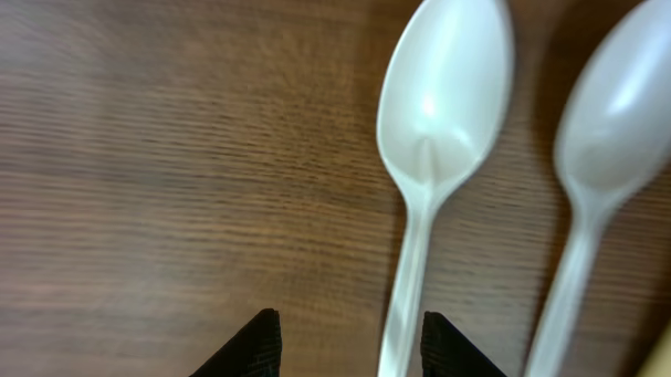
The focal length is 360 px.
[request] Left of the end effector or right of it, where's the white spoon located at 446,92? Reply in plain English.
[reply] Relative to my fingers, the white spoon located at 446,92 is on my right.
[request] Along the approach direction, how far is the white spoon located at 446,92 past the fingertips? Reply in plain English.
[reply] To be level with the white spoon located at 446,92, the gripper must still advance 3cm.
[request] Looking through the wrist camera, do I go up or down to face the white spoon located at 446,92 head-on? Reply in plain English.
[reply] The gripper, to aim squarely at the white spoon located at 446,92, must move in the image up.
